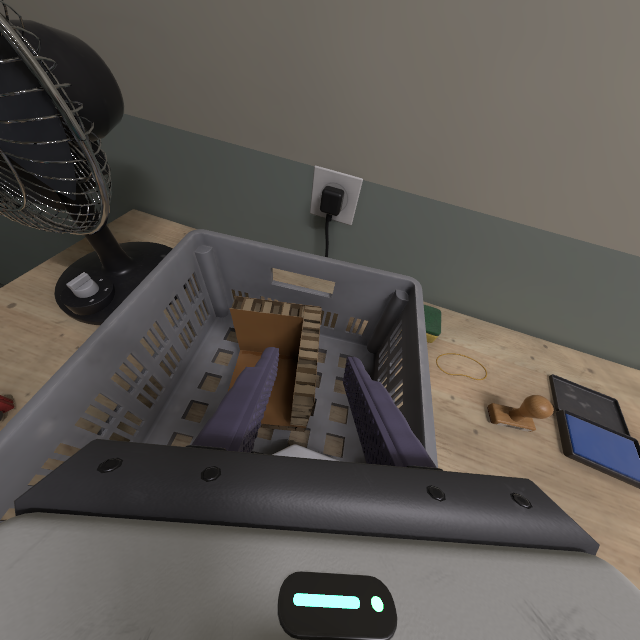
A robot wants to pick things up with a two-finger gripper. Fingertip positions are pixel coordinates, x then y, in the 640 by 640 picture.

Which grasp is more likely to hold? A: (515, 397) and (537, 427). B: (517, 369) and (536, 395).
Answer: A

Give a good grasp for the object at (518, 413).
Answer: [[524, 394], [537, 429]]

